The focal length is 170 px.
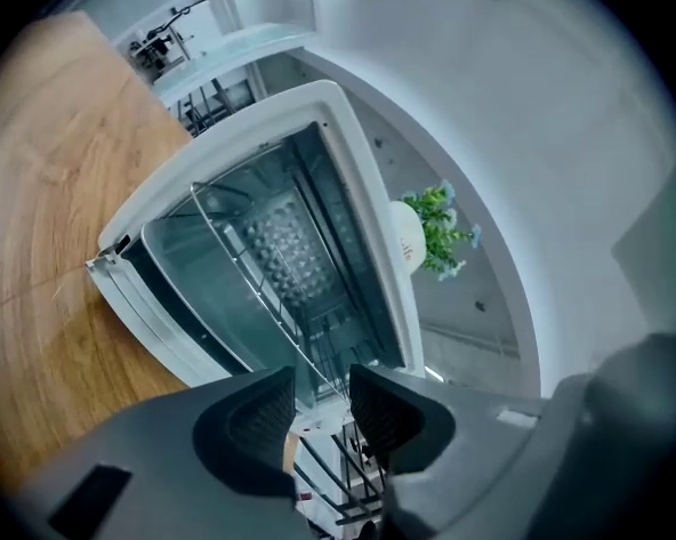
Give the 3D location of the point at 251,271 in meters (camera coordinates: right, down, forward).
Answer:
(-0.164, 0.001, 0.306)

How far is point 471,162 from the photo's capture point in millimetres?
1078

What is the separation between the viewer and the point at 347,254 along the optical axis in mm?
214

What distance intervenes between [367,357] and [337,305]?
18.3cm

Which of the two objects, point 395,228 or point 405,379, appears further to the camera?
point 395,228

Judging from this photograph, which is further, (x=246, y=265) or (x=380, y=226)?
(x=246, y=265)

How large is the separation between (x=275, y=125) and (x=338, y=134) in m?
0.047

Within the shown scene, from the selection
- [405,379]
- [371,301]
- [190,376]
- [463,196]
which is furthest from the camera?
[463,196]

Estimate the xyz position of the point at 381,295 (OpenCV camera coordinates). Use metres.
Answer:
(0.050, 0.028, 0.190)

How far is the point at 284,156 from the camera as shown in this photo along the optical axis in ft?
0.496

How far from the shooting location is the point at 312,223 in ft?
1.216

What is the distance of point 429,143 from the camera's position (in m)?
1.142

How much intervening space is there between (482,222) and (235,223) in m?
1.548

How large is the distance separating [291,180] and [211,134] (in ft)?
0.719

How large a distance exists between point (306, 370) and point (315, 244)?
0.878ft

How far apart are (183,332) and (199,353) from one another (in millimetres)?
30

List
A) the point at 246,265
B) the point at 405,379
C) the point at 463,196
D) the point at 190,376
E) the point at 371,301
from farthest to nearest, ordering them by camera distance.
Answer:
1. the point at 463,196
2. the point at 246,265
3. the point at 371,301
4. the point at 190,376
5. the point at 405,379

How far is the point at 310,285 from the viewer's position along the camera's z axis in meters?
0.428

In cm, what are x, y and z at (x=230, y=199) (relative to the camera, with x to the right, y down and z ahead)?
(-13.9, -9.4, 19.2)

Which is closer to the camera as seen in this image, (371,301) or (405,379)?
(405,379)

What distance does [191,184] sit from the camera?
0.098m

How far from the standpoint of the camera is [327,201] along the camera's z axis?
0.181 meters

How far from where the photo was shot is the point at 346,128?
0.110 metres
